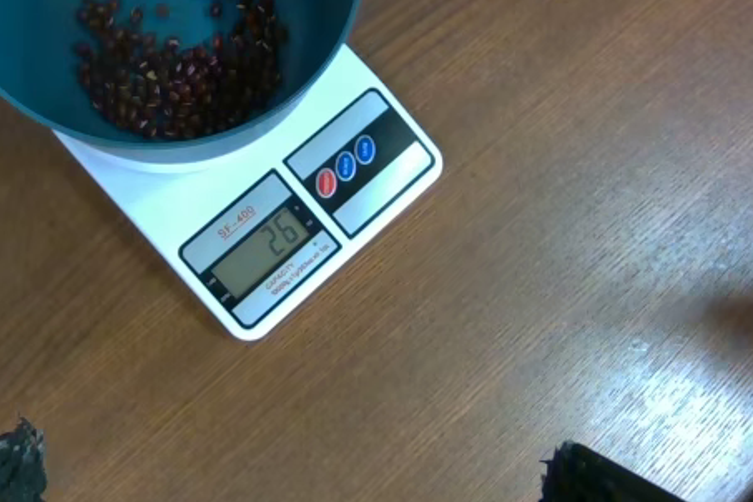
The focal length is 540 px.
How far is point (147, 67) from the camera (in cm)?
27.0
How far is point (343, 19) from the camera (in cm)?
22.2
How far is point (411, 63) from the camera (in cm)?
32.7
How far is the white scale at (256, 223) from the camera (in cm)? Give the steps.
True size ≈ 15.1 cm
Opposite edges: (152, 242), (359, 60)
Size in the image = √((359 − 152)² + (242 − 60)²) = 276 px
Depth = focal length × true size ÷ size in the image = 540 × 15.1 ÷ 276 = 29.5 cm
